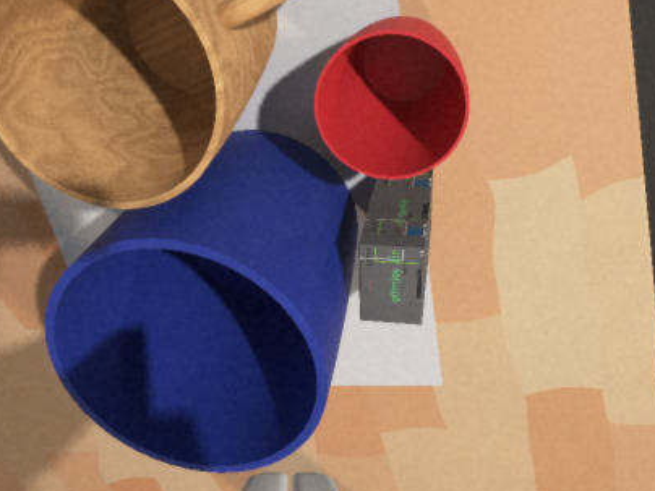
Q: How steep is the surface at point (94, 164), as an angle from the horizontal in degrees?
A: Around 87°.
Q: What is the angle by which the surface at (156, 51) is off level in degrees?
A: Around 0°.
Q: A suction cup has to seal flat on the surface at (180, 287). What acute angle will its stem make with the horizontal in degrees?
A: Around 4°.
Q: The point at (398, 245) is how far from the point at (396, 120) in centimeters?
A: Around 7.3 centimeters.
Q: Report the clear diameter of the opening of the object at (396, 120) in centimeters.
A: Around 6.0 centimeters.
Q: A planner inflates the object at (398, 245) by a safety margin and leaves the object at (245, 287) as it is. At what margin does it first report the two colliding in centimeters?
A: Around 0.8 centimeters.
